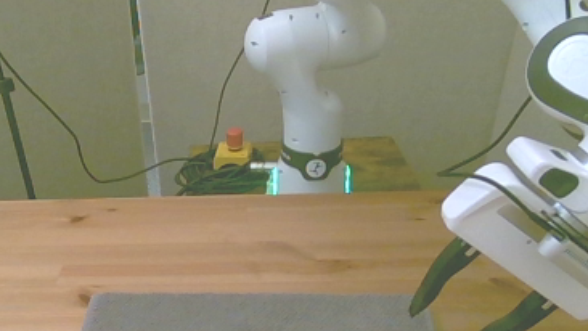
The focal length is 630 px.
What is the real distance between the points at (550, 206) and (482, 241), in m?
0.065
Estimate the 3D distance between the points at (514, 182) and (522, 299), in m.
0.154
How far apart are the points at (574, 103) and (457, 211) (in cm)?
13.4
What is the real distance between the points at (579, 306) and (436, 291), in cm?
13.9
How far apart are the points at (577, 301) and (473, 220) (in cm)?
14.5
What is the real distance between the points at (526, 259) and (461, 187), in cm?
9.4
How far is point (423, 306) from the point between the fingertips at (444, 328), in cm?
4.7
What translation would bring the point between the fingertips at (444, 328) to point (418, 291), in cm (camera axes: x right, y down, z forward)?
-3.2, -4.0, -1.4
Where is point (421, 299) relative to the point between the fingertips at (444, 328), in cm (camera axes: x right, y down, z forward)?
-3.3, -3.3, -2.7
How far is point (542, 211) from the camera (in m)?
0.569
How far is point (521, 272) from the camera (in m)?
0.609
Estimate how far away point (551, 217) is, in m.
0.578
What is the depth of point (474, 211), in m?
0.579
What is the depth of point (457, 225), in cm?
58.9
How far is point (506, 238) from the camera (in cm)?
59.2
